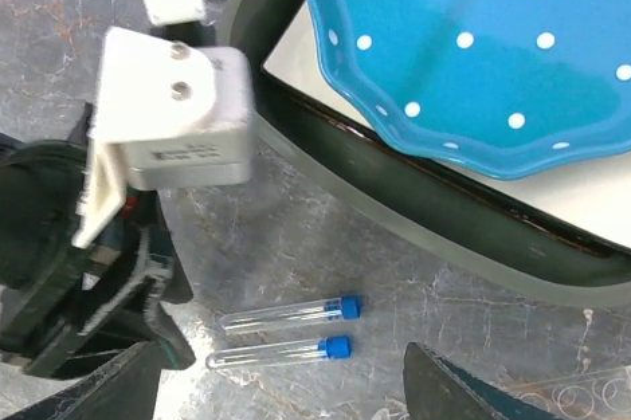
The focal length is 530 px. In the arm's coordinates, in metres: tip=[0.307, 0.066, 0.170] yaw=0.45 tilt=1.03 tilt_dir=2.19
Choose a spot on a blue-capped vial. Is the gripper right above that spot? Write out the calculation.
Blue-capped vial: at (345, 309)
Where the gripper would land: (356, 357)
Gap right in the image ≈ -0.004 m
Gap up in the image ≈ 0.026 m
Image right, in the arm's axes = (cos(yaw), sin(yaw)) = (cos(0.45), sin(0.45)) = (0.900, 0.435)
Image up, in the arm's axes = (-sin(yaw), cos(yaw)) = (-0.435, 0.900)
Move = gap right × image right + gap up × image up = -0.004 × (0.900, 0.435) + 0.026 × (-0.435, 0.900) = (-0.015, 0.022) m
Target = tip + move = (0.307, 0.066) + (-0.015, 0.022) = (0.292, 0.088) m
Distance to move = √((-0.015)² + 0.022²) = 0.027 m
Lined up (within 0.02 m)? 0.027 ≥ 0.02, so no
